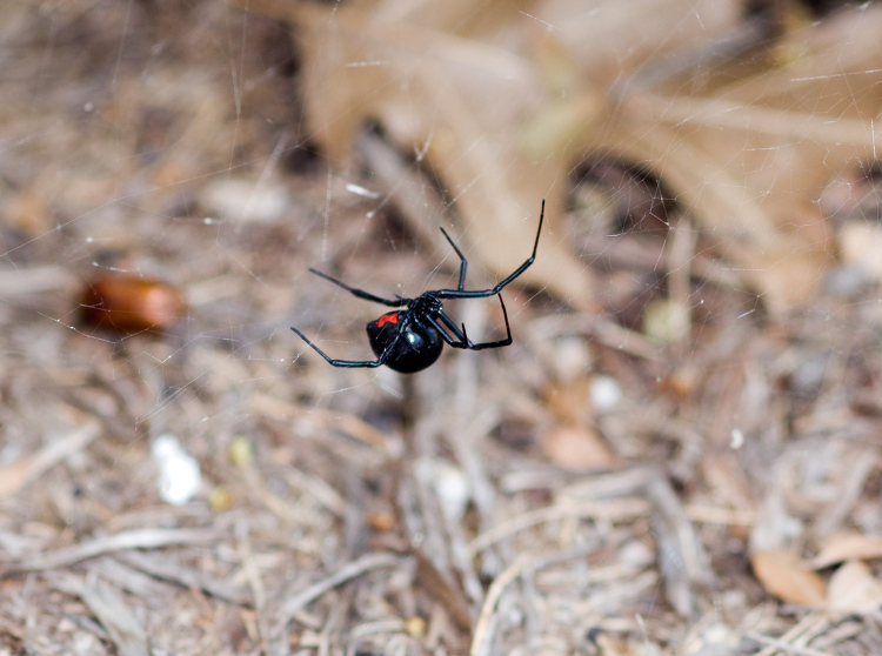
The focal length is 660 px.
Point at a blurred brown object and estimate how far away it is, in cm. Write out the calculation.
Pixel: (131, 303)
Opposite edges: (80, 301), (186, 306)
Size in pixels = √((186 − 80)² + (306 − 301)²) = 106 px
True size ≈ 1.6 cm
Distance = focal length × true size / size in pixels = 660 × 1.6 / 106 = 10.0 cm
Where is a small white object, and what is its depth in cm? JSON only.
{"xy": [175, 470], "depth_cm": 9.0}
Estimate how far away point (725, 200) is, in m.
0.10
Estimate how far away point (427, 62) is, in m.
0.11
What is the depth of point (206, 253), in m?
0.11
